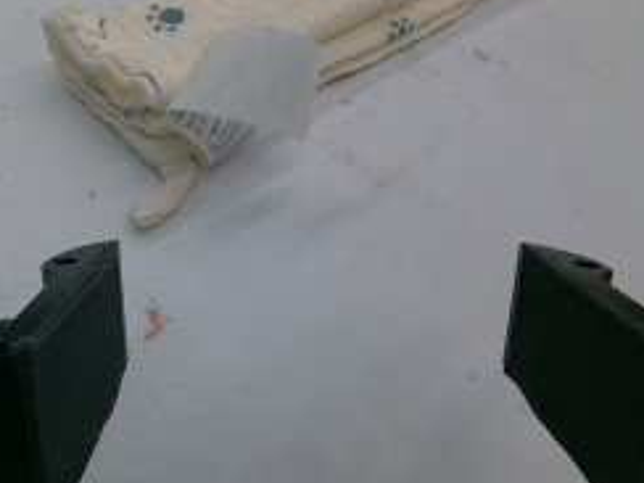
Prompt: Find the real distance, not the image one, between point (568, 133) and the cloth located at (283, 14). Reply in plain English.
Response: From point (568, 133) to the cloth located at (283, 14) it is 0.120 metres.

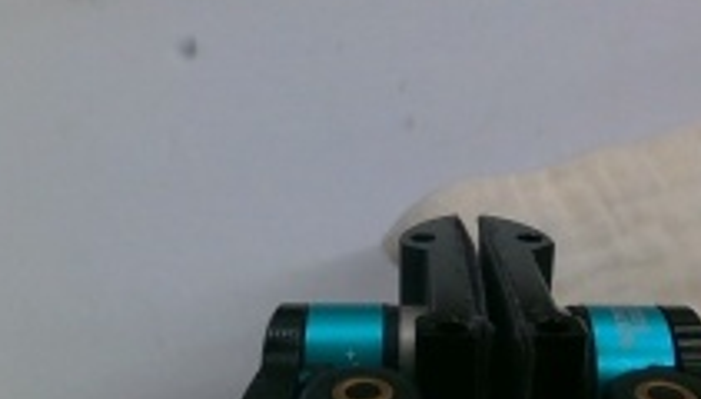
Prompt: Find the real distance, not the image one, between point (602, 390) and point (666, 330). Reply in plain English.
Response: From point (602, 390) to point (666, 330) it is 0.014 metres.

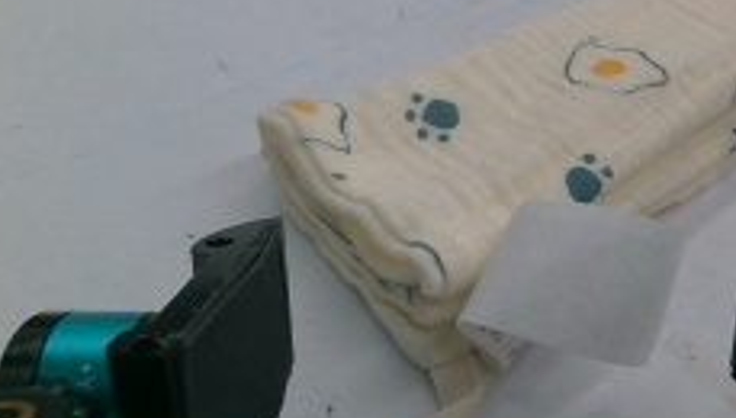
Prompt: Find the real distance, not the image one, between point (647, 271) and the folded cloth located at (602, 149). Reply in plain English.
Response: From point (647, 271) to the folded cloth located at (602, 149) it is 0.052 metres.

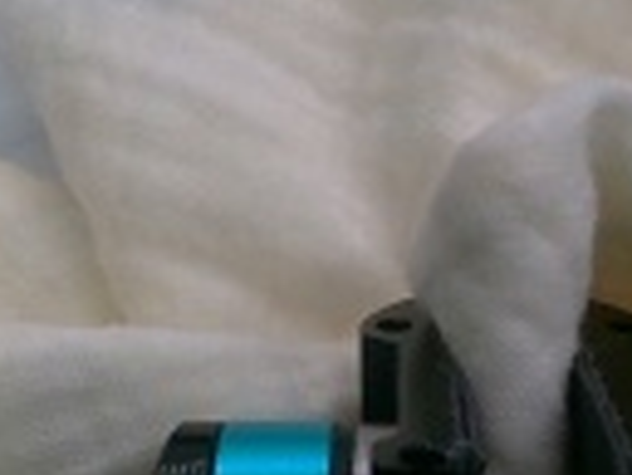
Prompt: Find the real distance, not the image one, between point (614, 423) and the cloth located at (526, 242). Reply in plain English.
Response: From point (614, 423) to the cloth located at (526, 242) it is 0.022 metres.

